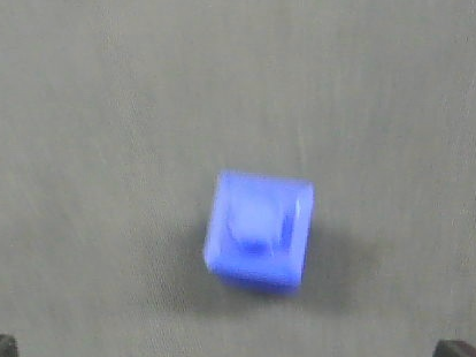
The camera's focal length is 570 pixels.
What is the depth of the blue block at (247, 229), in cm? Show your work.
True span ≈ 4.5 cm
Endpoints: (209, 224), (306, 239)
Apparent span = √((306 - 209)² + (239 - 224)²) = 98 px
Distance = focal length × true span / apparent span = 570 × 4.5 / 98 = 26.2 cm
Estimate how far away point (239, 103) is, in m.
0.35
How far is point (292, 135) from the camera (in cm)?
33.8
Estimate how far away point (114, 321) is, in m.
0.33
